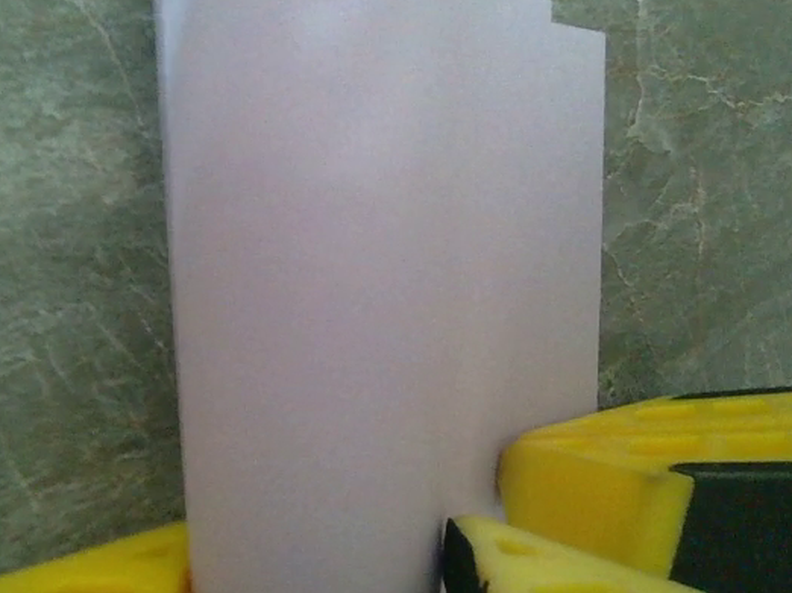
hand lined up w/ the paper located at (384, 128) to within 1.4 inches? No.
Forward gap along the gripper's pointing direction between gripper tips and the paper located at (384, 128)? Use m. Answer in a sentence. The approach-axis offset between the TCP and the paper located at (384, 128) is 0.019 meters.
